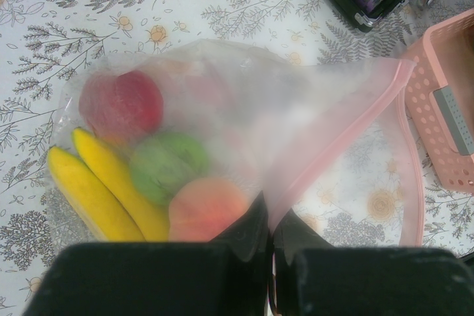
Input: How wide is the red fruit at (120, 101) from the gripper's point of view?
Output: approximately 0.079 metres
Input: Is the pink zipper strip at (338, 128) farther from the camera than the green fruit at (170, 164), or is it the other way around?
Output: the green fruit
